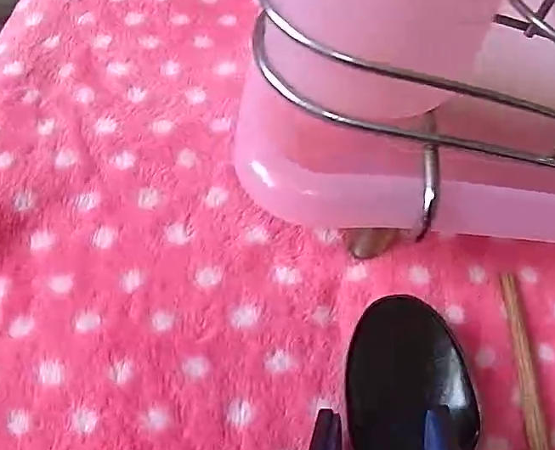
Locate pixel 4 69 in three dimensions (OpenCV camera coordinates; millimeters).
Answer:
(-108, -62, 178)

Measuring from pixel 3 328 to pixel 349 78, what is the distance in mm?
118

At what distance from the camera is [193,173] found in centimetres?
16.8

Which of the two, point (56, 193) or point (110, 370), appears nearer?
point (110, 370)

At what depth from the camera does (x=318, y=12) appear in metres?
0.111

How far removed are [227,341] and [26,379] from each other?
59mm

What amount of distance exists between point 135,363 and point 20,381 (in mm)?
35

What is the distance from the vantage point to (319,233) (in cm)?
16.5

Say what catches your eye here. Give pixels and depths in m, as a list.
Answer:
- pink dotted cloth (93,312): 0.143 m
- black spoon (412,380): 0.126 m

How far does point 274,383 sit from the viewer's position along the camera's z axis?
0.448 ft

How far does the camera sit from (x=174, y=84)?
18.6 cm

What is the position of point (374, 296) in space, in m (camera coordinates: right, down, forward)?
(0.029, 0.021, 0.153)

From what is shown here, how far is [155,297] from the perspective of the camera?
146 millimetres

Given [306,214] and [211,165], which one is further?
[211,165]

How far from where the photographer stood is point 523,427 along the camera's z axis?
0.438ft

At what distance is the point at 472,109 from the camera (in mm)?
143
